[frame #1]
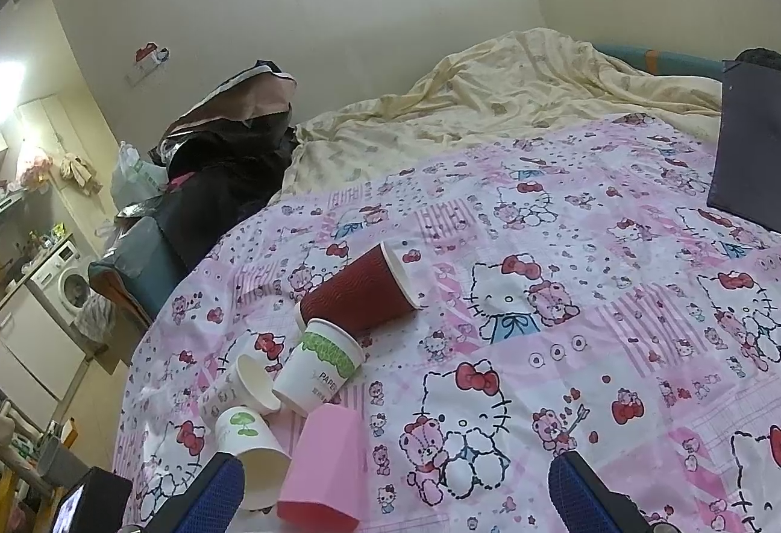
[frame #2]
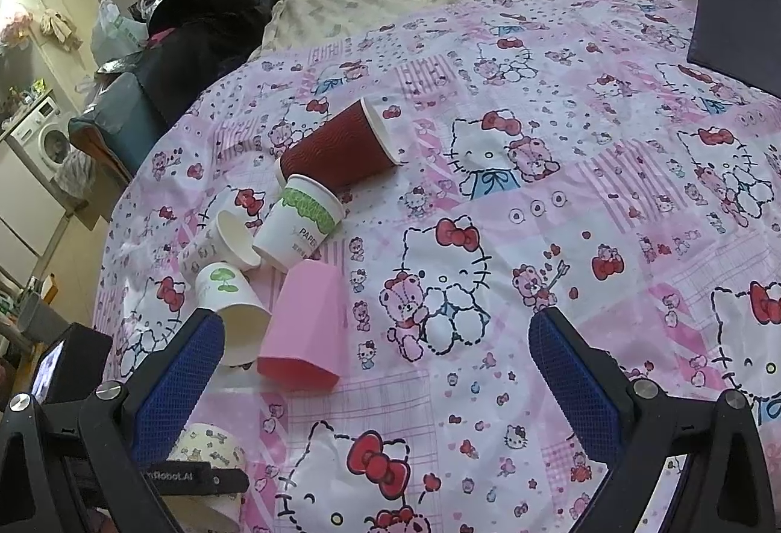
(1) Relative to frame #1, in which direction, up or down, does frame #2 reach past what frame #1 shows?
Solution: Down.
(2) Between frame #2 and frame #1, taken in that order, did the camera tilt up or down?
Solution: Up.
